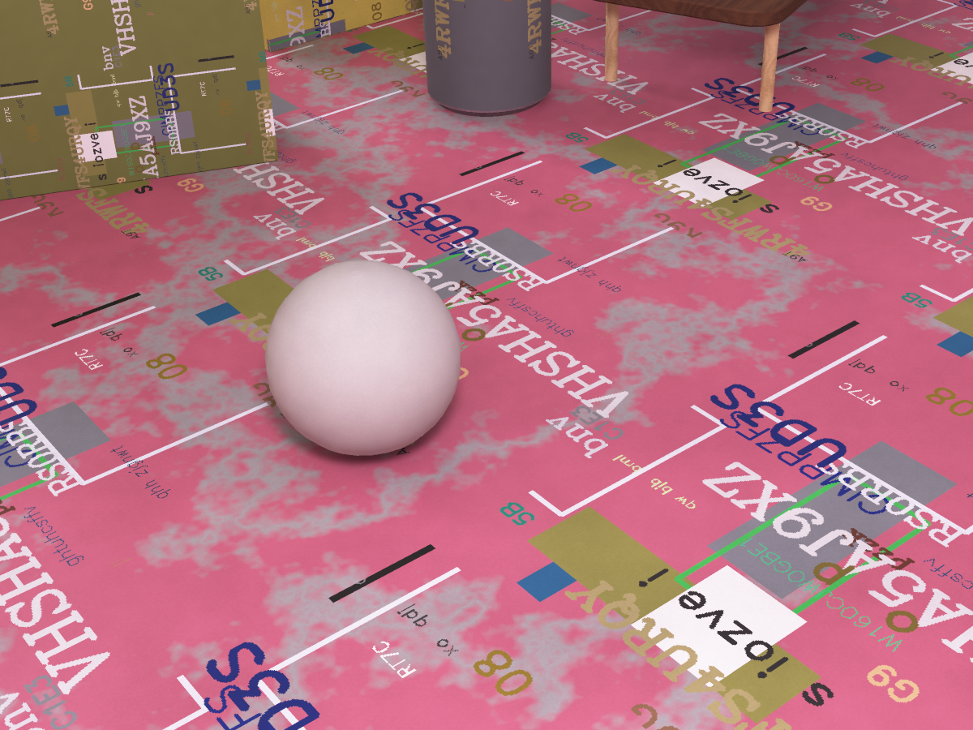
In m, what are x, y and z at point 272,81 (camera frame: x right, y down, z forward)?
(-0.118, -0.156, 0.774)

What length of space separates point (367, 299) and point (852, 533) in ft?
0.566

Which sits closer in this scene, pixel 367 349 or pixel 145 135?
pixel 367 349

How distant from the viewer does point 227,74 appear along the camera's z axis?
25.89 inches

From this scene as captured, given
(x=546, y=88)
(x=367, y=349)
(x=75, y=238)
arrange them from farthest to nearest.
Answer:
(x=546, y=88) > (x=75, y=238) > (x=367, y=349)

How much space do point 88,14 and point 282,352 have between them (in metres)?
0.253

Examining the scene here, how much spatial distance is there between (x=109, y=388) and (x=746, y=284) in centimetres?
25.8

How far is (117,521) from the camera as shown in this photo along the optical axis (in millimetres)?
463

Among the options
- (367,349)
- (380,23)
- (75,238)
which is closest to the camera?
(367,349)

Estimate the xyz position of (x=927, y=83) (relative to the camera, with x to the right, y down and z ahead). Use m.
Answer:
(0.235, -0.150, 0.746)

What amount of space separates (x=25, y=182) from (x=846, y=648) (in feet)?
1.450

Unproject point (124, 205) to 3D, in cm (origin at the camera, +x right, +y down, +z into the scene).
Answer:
(-16.9, -7.4, 65.4)

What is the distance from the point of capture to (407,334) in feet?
1.481

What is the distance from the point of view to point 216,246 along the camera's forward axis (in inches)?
24.34

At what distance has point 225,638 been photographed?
0.416 metres

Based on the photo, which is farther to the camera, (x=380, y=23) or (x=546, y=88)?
(x=380, y=23)

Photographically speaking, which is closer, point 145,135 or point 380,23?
point 145,135

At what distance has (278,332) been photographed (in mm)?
461

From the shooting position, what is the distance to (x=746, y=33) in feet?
2.670

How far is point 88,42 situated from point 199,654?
33.3 cm

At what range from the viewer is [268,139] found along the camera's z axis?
2.233ft

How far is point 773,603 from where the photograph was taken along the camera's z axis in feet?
1.385

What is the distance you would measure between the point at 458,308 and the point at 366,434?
123 millimetres
